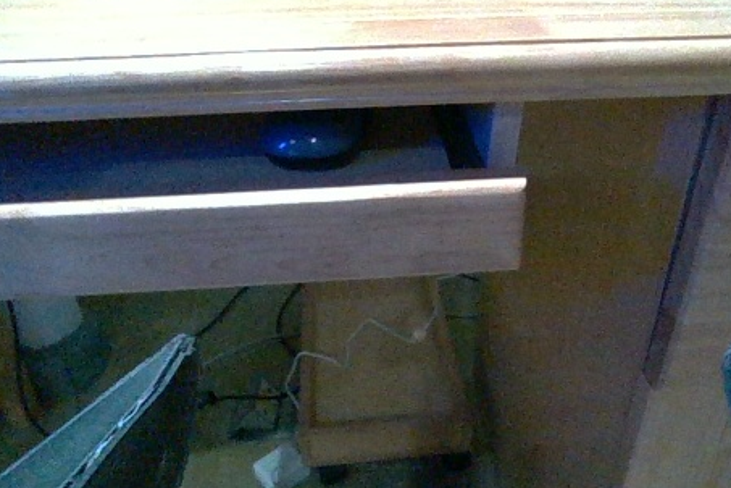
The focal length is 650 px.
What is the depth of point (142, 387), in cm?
8.4
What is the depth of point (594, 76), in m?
0.277
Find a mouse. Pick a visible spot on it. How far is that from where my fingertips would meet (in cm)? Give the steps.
Where the fingertips would meet: at (454, 360), depth ~ 10.0 cm
Mouse: at (318, 139), depth ~ 29.5 cm
Ahead = object depth - fingertip depth = 29.5 - 10.0 = 19.5 cm
Right of the fingertips ~ -4.7 cm
Down from the fingertips ~ -5.8 cm
Straight-line distance = sqrt(ahead**2 + right**2 + down**2) = sqrt(19.5**2 + (-4.7)**2 + (-5.8)**2) = 20.9 cm
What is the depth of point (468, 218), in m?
0.297
